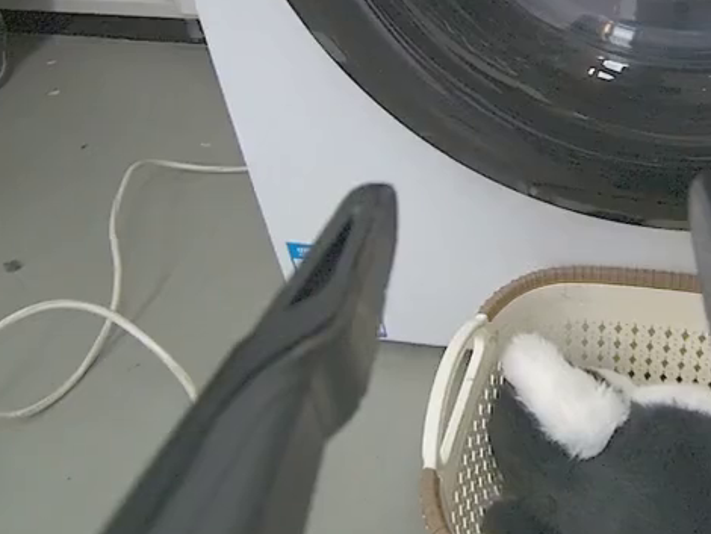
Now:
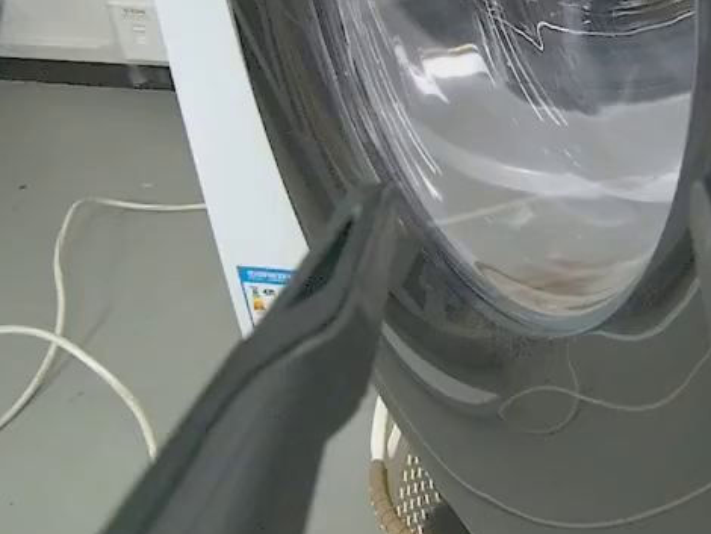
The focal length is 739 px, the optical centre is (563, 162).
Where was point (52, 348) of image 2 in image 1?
[106, 323]
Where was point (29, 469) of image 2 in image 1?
[85, 444]
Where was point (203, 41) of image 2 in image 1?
[235, 7]
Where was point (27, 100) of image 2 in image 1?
[89, 57]
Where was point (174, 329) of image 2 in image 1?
[229, 298]
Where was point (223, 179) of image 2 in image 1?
[265, 154]
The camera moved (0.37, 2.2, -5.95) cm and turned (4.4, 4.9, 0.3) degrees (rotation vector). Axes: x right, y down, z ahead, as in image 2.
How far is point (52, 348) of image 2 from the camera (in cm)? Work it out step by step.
Match in image 1: (106, 323)
Lens distortion: too large to triangulate
Depth by eye ≈ 71.4 cm
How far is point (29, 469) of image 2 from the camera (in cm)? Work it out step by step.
Match in image 1: (85, 444)
Lens distortion: too large to triangulate
Depth by eye ≈ 60.6 cm
